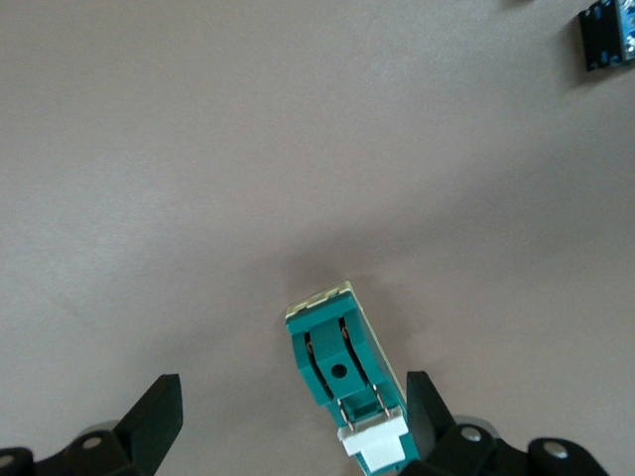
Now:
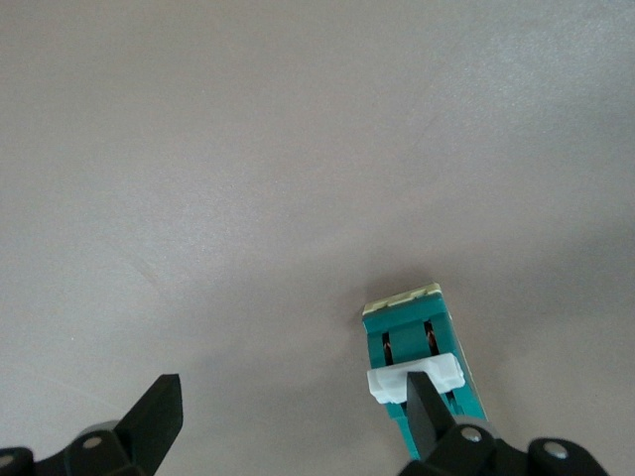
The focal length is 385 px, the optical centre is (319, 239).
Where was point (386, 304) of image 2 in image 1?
[305, 306]
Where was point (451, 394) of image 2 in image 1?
[365, 375]
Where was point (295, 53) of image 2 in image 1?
[191, 77]
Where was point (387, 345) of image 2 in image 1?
[309, 343]
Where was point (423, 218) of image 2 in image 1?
[329, 225]
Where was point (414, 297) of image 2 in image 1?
[328, 296]
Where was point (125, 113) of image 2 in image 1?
[13, 144]
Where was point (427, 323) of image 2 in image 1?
[341, 320]
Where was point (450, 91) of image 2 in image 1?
[341, 110]
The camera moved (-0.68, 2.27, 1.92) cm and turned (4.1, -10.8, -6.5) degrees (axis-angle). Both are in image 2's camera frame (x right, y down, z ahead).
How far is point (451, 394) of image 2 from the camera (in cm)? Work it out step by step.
Same point in image 1: (365, 375)
Lens distortion: small
Corrected for the turn = (365, 375) rotated by (-4.1, 10.8, 6.5) degrees = (425, 422)
Shift in y = 422 - 394 = 28 px
Pixels from centre = 422 - 239 = 183 px
Depth = (focal length * move down - pixels from centre * move ahead) / shift = (385 * 2.27 - 183 * 1.92) / 28 = (873.95 - 351.36) / 28 = 522.59 / 28 = 18.7 cm
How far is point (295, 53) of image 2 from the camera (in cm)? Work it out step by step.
Same point in image 1: (191, 77)
Lens distortion: small
Corrected for the turn = (191, 77) rotated by (-4.1, 10.8, 6.5) degrees = (286, 105)
Shift in y = 105 - 53 = 52 px
Pixels from centre = 105 - 239 = -134 px
Depth = (focal length * move down - pixels from centre * move ahead) / shift = (385 * 2.27 - (-134) * 1.92) / 52 = (873.95 - (-257.28)) / 52 = 1131.23 / 52 = 21.8 cm
